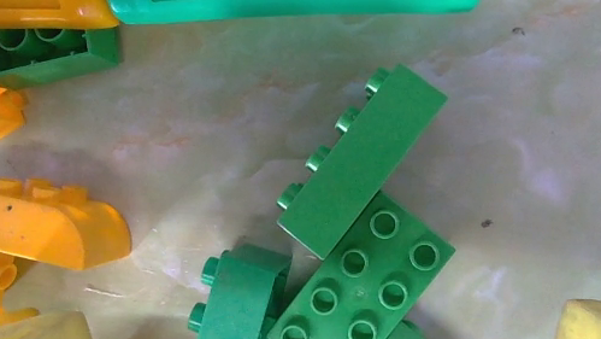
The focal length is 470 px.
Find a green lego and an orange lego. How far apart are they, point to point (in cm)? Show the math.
Green lego: pixel (352, 169), depth ≈ 14.6 cm
Orange lego: pixel (39, 222), depth ≈ 15.8 cm
Gap across the image ≈ 10.7 cm
Depth gap = 15.8 - 14.6 = 1.2 cm
Distance = √(gap across the image² + depth gap²) = √(10.7² + 1.2²) = 10.8 cm
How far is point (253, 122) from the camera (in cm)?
18.4
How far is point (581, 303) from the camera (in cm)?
8.6
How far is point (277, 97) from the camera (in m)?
0.183
